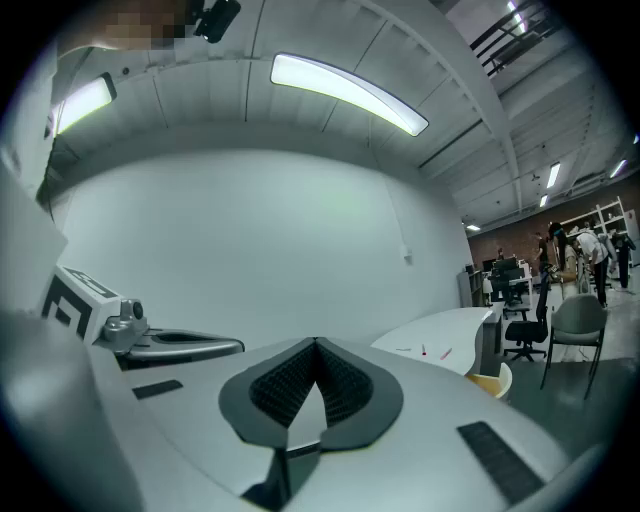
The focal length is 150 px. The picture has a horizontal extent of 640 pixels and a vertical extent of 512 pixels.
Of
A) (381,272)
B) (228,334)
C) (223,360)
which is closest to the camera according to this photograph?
(223,360)

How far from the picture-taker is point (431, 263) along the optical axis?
51.39 inches

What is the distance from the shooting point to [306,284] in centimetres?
83.2

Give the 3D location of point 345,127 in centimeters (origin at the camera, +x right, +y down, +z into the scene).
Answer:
(26.7, -126.5, 112.4)

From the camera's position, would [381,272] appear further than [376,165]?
No

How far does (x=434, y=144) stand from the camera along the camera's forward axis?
4.185 ft

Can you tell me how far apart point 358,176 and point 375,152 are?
0.563 meters

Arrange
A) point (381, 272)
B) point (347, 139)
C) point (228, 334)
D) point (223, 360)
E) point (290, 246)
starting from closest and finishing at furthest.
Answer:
point (223, 360)
point (228, 334)
point (290, 246)
point (381, 272)
point (347, 139)

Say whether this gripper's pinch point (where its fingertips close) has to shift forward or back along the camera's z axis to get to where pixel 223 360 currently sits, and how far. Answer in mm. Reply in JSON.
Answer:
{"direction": "back", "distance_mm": 43}

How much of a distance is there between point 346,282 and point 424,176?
201.4 cm

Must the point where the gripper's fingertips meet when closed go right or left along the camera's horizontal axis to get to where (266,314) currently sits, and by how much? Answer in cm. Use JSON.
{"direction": "left", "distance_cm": 24.7}

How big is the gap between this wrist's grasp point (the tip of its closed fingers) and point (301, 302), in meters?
0.718

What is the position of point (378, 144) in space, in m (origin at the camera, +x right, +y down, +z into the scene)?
(0.672, -1.295, 1.341)

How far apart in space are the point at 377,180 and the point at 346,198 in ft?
1.584

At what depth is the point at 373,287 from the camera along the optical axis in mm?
990

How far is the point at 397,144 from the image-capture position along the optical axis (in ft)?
4.372

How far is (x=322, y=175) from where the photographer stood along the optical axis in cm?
102.8

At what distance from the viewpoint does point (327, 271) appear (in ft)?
2.930

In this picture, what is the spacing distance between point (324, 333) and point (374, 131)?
1821 millimetres

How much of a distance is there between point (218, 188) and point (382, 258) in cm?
117.9

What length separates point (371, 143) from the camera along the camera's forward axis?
1324 mm

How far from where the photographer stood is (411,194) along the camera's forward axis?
142.2 centimetres

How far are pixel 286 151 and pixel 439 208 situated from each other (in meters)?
1.983

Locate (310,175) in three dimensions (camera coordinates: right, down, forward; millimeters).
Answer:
(-45, -624, 991)

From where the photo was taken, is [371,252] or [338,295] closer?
[338,295]

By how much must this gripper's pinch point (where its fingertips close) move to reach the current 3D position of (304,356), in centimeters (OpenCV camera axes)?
(-0.1, 0.8, -1.5)

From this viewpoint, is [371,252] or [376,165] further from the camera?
[376,165]
